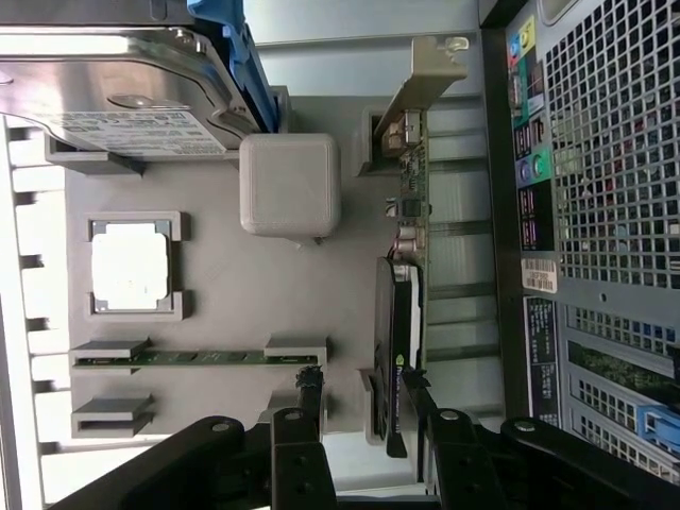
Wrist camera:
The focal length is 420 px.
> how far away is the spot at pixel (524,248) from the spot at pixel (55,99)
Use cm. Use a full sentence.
The estimated distance from the spot at pixel (524,248) to the spot at pixel (55,99) is 23.4 cm.
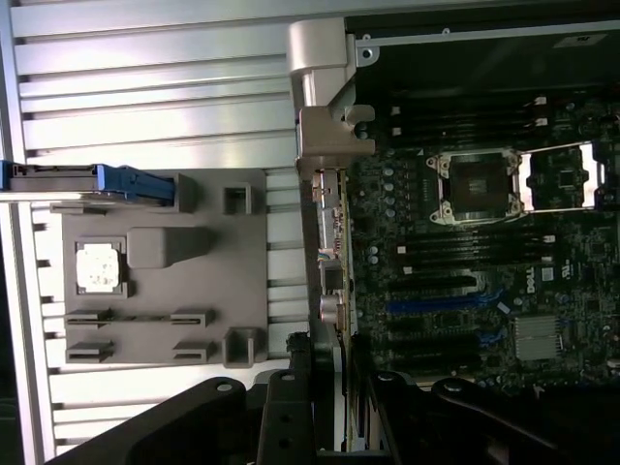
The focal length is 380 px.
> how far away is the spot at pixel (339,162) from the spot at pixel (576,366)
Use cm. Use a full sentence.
The estimated distance from the spot at pixel (339,162) to the spot at pixel (576,366) is 40.1 cm.
